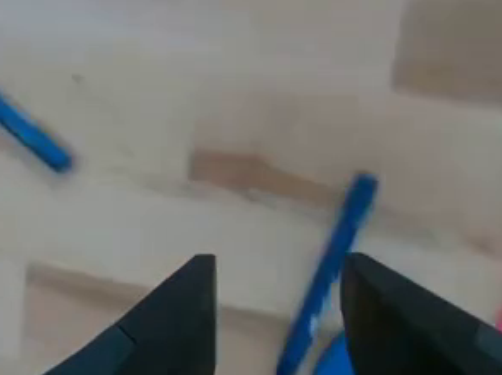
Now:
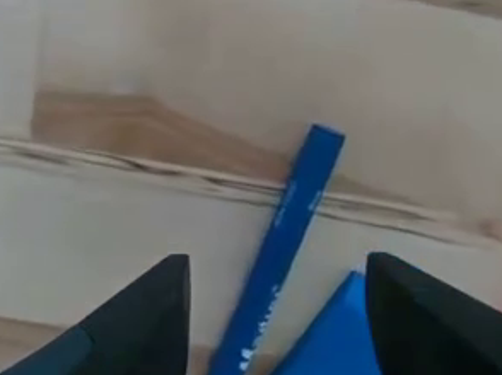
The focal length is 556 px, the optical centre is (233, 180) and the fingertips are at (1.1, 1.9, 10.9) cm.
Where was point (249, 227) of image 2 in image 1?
[317, 238]
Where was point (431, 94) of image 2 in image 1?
[439, 154]
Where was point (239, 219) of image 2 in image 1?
[312, 232]
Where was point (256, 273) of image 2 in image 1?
[322, 268]
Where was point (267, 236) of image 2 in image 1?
[328, 244]
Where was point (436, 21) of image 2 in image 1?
[441, 109]
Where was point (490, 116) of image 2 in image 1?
[481, 169]
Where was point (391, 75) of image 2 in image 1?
[412, 142]
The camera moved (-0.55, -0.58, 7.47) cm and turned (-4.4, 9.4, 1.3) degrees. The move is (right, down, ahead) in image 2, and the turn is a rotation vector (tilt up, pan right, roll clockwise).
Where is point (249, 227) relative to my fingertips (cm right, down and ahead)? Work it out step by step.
Same point in image 1: (317, 238)
Lens distortion: small
Corrected for the turn = (317, 238) rotated by (4.4, -9.4, -1.3) degrees = (226, 194)
Parallax in y = 194 − 227 = -33 px
Pixels from centre = 194 − 180 = 14 px
Depth = (focal length × move down − pixels from centre × move ahead) / parallax = (556 × (-0.58) − 14 × 7.47) / (-33) = (-322.48 − 104.58) / (-33) = -427.06 / (-33) = 12.9 cm
Right of the camera = (x − centre x) × depth / focal length = (249 − 233) × 12.9 / 556 = 0.4 cm
Down from the camera = (y − centre y) × depth / focal length = (227 − 180) × 12.9 / 556 = 1.1 cm
Offset = (right, down, depth) − fingertips = (0.4, 1.1, 12.9) − (1.1, 1.9, 10.9) = (-0.7, -0.8, 2.0) cm
Between the fingers? no
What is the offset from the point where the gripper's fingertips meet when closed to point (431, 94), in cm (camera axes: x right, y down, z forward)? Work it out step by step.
Same point in image 1: (439, 154)
Lens distortion: small
Corrected for the turn = (439, 154) rotated by (4.4, -9.4, -1.3) degrees = (340, 110)
Parallax in x = 340 − 431 = -91 px
Pixels from centre = 340 − 233 = 107 px
Depth = (focal length × move right − pixels from centre × move ahead) / parallax = (556 × (-0.55) − 107 × 7.47) / (-91) = (-305.8 − 799.29) / (-91) = -1105.09 / (-91) = 12.1 cm
Right of the camera = (x − centre x) × depth / focal length = (431 − 233) × 12.1 / 556 = 4.3 cm
Down from the camera = (y − centre y) × depth / focal length = (94 − 180) × 12.1 / 556 = -1.9 cm
Offset = (right, down, depth) − fingertips = (4.3, -1.9, 12.1) − (1.1, 1.9, 10.9) = (3.2, -3.8, 1.2) cm
Between the fingers? no
